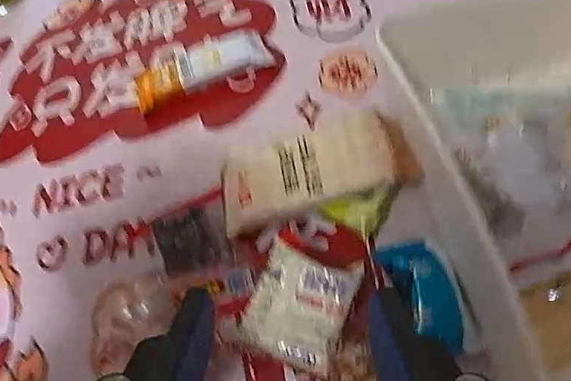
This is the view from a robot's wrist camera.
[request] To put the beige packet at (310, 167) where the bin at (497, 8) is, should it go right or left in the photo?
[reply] Right.
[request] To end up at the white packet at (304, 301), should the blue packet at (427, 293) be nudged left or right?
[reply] Left.
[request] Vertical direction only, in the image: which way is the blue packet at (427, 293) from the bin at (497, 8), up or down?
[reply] Down.
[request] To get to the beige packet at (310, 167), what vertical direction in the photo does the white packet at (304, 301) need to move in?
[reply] Up.
